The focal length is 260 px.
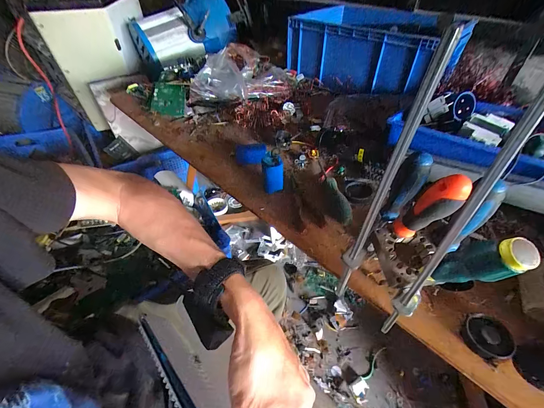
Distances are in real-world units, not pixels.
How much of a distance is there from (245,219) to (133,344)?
1037 mm

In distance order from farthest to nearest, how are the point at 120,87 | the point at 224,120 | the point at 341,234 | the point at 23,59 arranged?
the point at 23,59, the point at 120,87, the point at 224,120, the point at 341,234

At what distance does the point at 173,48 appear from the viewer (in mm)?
1272

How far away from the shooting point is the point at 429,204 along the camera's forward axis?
0.862 feet

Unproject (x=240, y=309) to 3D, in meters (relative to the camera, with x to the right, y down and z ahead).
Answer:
(-0.030, 0.102, 0.251)

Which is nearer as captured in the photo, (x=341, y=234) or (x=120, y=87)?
(x=341, y=234)

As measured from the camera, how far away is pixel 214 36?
4.435ft

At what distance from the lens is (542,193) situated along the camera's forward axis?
0.389 m

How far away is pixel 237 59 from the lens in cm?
90.9

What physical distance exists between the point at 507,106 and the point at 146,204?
78.2cm

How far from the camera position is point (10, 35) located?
1.298 m

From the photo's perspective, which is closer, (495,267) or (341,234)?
(495,267)

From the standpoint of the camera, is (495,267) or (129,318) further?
(129,318)

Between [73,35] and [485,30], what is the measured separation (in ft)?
5.661

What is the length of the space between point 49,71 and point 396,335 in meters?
2.098

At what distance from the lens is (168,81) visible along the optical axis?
810 millimetres

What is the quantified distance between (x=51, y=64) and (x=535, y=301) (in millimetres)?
1965

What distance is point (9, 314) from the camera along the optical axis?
9.53 inches

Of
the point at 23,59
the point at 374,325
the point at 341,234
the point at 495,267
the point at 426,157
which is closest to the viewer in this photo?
the point at 495,267

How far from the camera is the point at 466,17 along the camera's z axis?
80.6cm

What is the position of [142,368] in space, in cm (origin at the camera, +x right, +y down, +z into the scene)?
(-20.4, 26.0, 41.2)

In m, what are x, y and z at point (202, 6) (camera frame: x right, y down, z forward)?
(-0.329, -0.939, 1.239)

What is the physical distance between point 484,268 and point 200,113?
0.765m
